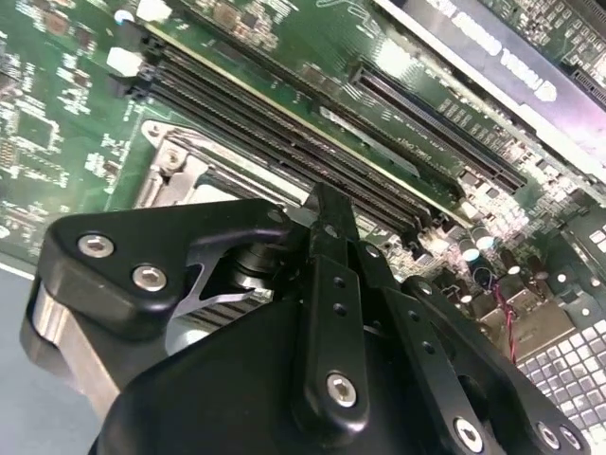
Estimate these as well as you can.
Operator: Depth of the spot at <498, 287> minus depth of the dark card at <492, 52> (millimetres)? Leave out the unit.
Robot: 113
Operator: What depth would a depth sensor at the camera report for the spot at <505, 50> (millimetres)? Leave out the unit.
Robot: 75
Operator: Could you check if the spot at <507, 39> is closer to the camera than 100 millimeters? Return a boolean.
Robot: true
